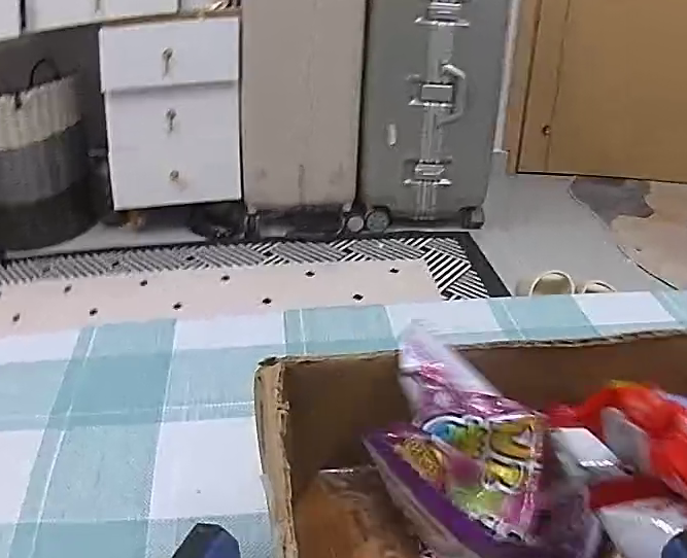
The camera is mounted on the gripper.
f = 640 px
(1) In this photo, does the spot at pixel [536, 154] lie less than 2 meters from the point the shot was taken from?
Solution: No
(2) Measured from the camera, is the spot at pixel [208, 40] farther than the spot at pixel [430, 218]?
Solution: No
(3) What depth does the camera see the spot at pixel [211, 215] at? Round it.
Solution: 2.1 meters
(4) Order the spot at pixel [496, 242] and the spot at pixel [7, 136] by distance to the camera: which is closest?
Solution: The spot at pixel [7, 136]
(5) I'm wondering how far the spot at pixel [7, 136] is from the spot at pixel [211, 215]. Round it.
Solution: 0.8 meters
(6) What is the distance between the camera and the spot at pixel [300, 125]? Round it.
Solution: 2.0 meters
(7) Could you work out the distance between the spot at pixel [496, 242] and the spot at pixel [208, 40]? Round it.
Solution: 1.1 meters
